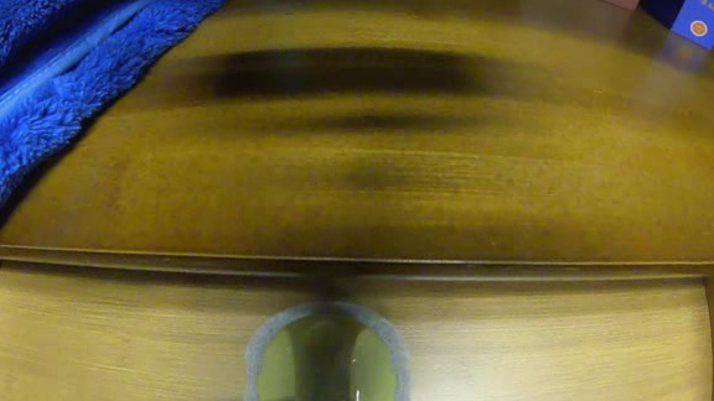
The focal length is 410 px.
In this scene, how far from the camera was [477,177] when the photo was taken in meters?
0.101

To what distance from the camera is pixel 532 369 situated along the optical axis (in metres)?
0.172

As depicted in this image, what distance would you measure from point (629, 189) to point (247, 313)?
0.171 metres

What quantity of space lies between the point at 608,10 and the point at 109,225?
0.859 ft

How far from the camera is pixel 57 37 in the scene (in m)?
0.092

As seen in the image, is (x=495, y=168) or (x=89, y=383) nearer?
(x=495, y=168)

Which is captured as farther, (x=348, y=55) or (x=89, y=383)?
(x=89, y=383)

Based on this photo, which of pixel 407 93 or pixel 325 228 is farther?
pixel 407 93

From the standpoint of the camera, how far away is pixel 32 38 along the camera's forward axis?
0.082 m

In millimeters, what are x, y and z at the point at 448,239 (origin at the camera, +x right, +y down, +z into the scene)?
(20, 10, 89)

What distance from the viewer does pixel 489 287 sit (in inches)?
7.65

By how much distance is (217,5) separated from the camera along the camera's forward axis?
0.149m

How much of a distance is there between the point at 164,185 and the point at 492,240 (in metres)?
0.084

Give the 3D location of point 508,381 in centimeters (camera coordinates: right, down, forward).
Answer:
(7.6, 9.8, 16.9)

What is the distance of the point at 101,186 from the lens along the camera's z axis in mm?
99

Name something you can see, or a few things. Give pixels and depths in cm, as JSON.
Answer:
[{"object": "folded blue towel", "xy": [17, 62], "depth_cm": 8.2}, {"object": "wooden drawer", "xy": [117, 385], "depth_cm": 16.0}, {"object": "countertop", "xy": [414, 175], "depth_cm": 10.1}]

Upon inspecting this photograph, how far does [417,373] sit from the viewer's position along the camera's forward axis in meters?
0.169

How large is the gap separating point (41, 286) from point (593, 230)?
10.67 inches
